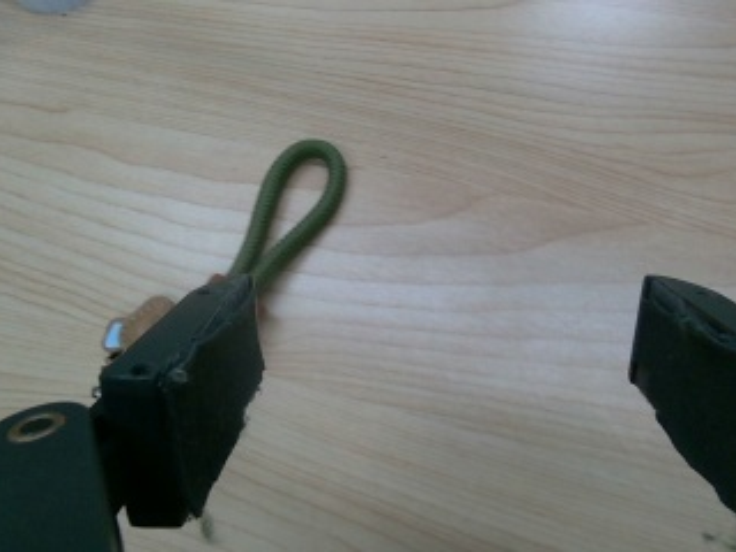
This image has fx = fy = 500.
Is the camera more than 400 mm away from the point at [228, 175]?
No
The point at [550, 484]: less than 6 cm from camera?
No
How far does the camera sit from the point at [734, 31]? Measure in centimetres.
19.1 cm
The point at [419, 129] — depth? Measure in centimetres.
19.9 cm
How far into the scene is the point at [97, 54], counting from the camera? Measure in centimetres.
23.9 cm
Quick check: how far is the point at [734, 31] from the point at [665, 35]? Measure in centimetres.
2.7 cm
